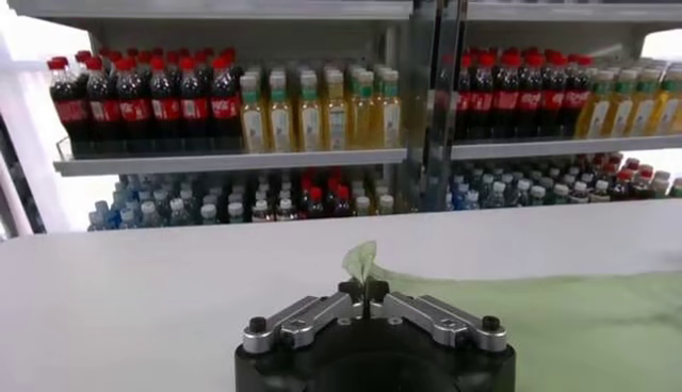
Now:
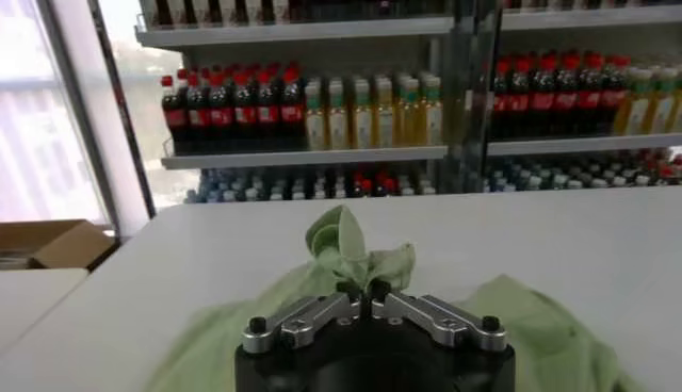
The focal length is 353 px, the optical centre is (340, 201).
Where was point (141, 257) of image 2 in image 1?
out of view
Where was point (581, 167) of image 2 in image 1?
[541, 171]
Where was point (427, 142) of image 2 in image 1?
[384, 144]
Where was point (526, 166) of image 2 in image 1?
[489, 170]
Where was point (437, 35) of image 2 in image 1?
[394, 22]
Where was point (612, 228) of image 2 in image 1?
[630, 265]
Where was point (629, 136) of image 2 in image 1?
[589, 140]
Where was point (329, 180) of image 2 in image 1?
[273, 187]
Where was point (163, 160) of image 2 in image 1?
[57, 164]
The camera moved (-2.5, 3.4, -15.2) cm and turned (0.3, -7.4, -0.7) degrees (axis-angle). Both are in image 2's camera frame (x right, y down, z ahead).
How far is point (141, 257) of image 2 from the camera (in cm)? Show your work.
Same point in image 1: out of view, so can't triangulate
Depth by eye: about 45.2 cm
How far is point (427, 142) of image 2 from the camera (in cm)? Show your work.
Same point in image 1: (384, 144)
Lens distortion: small
Corrected for the turn = (384, 144) rotated by (-0.3, 7.4, 0.7) degrees = (432, 145)
Disparity in x = 432 - 427 = 5 px, too small to triangulate
Depth by eye: about 109.0 cm
